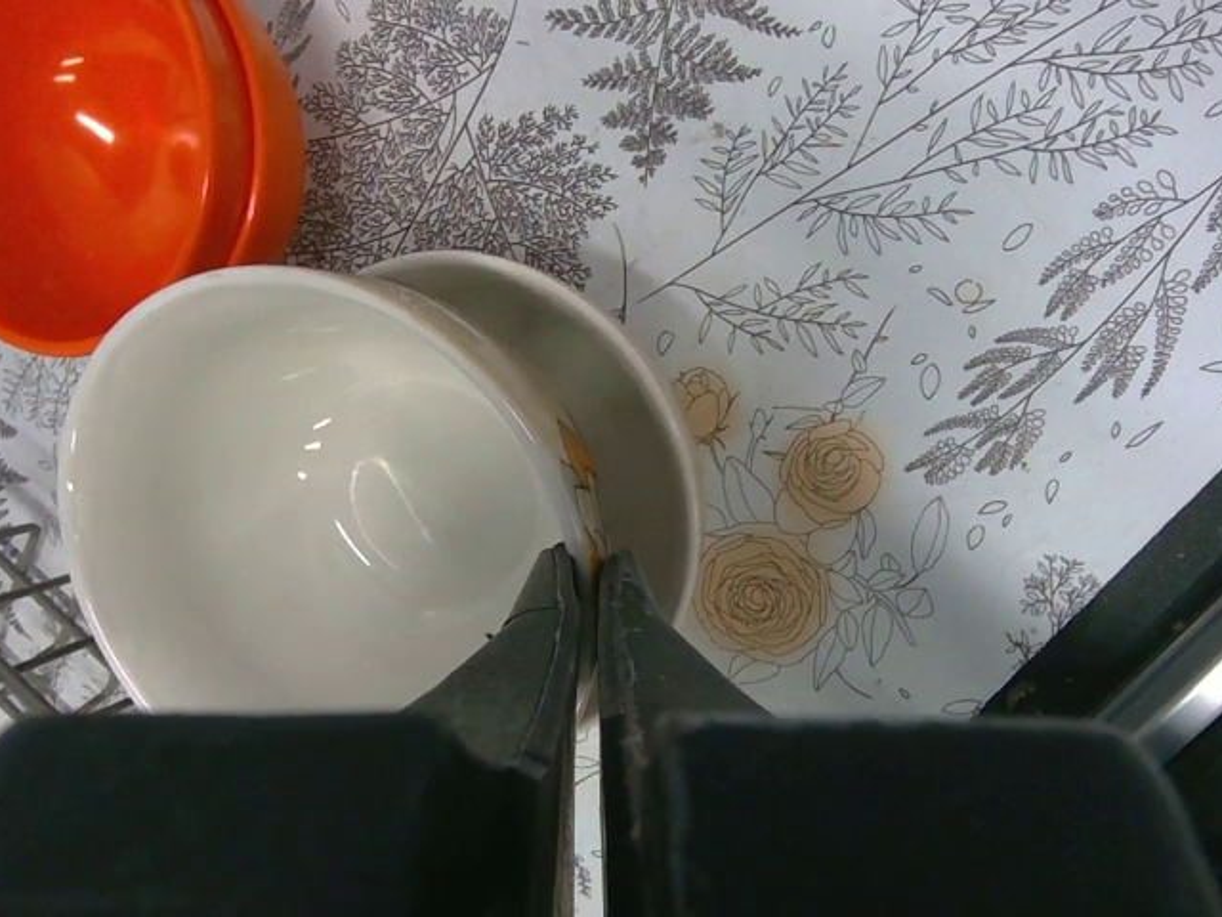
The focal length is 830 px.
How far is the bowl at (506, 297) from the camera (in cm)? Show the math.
Actual size: about 9.9 cm
Opposite edges: (449, 252), (700, 535)
Apparent size = sqrt((700 - 449)^2 + (535 - 252)^2) = 378 px
Depth = focal length * actual size / apparent size = 830 * 9.9 / 378 = 21.7 cm
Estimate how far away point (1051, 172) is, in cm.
19.5
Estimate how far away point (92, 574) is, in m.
0.168
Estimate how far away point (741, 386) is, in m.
0.227
